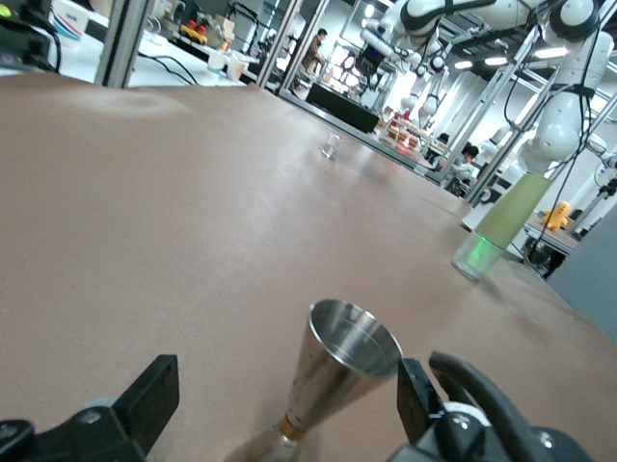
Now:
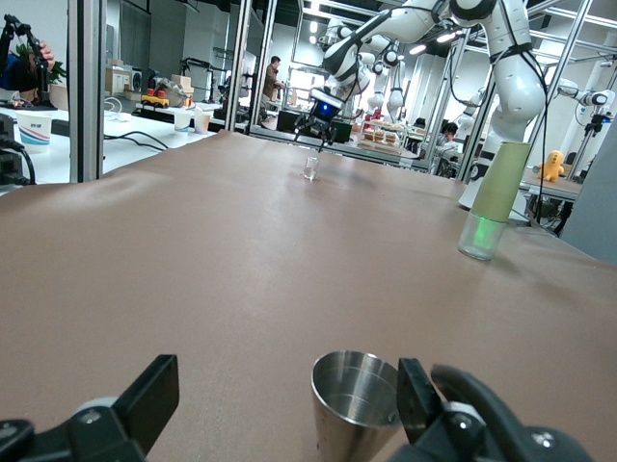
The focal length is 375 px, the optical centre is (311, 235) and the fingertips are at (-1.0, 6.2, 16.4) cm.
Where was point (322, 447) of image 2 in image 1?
[299, 383]
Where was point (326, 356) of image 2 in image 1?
[325, 302]
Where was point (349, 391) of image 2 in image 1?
[337, 343]
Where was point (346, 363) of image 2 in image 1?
[343, 314]
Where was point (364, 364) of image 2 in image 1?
[360, 321]
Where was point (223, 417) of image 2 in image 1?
[195, 342]
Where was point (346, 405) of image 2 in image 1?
[333, 351]
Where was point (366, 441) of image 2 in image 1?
[347, 386]
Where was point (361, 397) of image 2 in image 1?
[346, 351]
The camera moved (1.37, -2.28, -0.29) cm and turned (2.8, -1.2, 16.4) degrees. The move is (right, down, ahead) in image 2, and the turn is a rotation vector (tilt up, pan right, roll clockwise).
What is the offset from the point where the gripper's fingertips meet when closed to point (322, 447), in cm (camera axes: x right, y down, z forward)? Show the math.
Match in image 1: (299, 383)
Lens distortion: small
Corrected for the turn = (299, 383) rotated by (-2.8, 1.2, -16.4) degrees = (352, 401)
Shift in y = 401 - 447 = -46 px
Pixels from centre = 401 - 235 = 166 px
Depth = (focal length * move down - pixels from centre * move ahead) / shift = (375 * (-2.28) - 166 * (-0.29)) / (-46) = (-855 - (-48.14)) / (-46) = -806.86 / (-46) = 17.5 cm
Right of the camera = (x - centre x) * depth / focal length = (322 - 311) * 17.5 / 375 = 0.5 cm
Down from the camera = (y - centre y) * depth / focal length = (447 - 235) * 17.5 / 375 = 9.9 cm
Offset = (right, down, depth) - fingertips = (0.5, 9.9, 17.5) - (-1.0, 6.2, 16.4) = (1.5, 3.7, 1.1) cm
Would the fingertips close on that exact spot? no
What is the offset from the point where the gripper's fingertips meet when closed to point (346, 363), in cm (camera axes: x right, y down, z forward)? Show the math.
Match in image 1: (343, 314)
Lens distortion: small
Corrected for the turn = (343, 314) rotated by (-2.8, 1.2, -16.4) degrees = (375, 320)
Shift in y = 320 - 363 = -43 px
Pixels from centre = 320 - 235 = 85 px
Depth = (focal length * move down - pixels from centre * move ahead) / shift = (375 * (-2.28) - 85 * (-0.29)) / (-43) = (-855 - (-24.65)) / (-43) = -830.35 / (-43) = 19.3 cm
Right of the camera = (x - centre x) * depth / focal length = (346 - 311) * 19.3 / 375 = 1.8 cm
Down from the camera = (y - centre y) * depth / focal length = (363 - 235) * 19.3 / 375 = 6.6 cm
Offset = (right, down, depth) - fingertips = (1.8, 6.6, 19.3) - (-1.0, 6.2, 16.4) = (2.8, 0.4, 2.9) cm
Would the fingertips close on that exact spot? no
